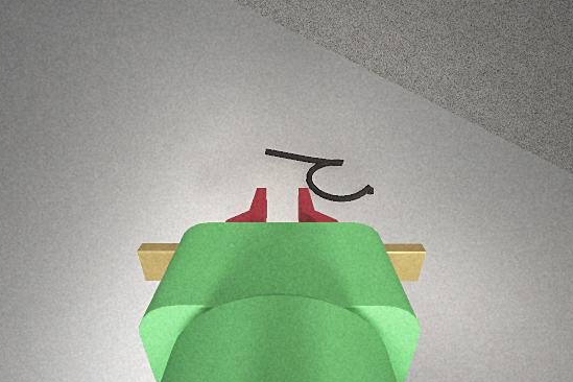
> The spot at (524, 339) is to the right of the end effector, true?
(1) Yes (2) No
1
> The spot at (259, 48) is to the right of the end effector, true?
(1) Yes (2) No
2
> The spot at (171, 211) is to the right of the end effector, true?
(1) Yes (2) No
2
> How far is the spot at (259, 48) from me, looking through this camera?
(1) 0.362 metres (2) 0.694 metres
1
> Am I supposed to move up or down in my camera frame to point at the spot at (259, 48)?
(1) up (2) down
1
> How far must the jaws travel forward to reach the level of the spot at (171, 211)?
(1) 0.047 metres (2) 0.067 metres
2
